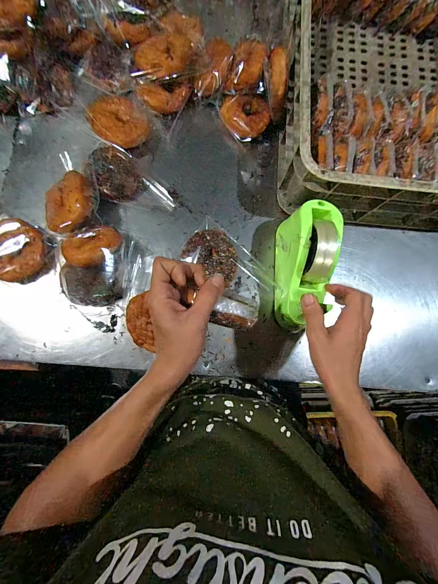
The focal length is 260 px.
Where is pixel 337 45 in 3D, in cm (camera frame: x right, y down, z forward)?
(26.1, -54.5, 57.0)

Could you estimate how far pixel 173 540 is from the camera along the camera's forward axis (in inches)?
7.10

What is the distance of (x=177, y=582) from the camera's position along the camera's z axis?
15.4 centimetres

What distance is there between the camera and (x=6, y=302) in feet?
1.461

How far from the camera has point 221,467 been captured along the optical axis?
0.943 ft

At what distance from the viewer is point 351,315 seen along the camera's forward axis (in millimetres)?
323

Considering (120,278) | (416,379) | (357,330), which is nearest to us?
(357,330)

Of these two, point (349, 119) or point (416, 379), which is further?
point (416, 379)

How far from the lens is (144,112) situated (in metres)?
0.485

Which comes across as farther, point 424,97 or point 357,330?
point 424,97

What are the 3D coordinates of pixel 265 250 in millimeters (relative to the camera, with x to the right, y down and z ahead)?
(89, -80, 493)

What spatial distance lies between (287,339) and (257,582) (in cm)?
33.4

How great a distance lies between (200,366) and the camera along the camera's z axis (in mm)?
462

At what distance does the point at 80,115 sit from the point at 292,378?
0.623m

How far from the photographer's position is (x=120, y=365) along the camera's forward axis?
0.451m

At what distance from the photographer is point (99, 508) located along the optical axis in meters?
0.263

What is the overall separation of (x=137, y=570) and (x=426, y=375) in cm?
54.8

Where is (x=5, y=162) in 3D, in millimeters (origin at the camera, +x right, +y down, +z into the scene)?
(-401, -242, 485)

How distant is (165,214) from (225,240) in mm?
133

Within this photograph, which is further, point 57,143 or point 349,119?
point 57,143

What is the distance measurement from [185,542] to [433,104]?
706 mm

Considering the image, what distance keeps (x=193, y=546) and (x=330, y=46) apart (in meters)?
0.854

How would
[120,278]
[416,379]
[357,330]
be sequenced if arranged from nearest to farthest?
[357,330]
[120,278]
[416,379]
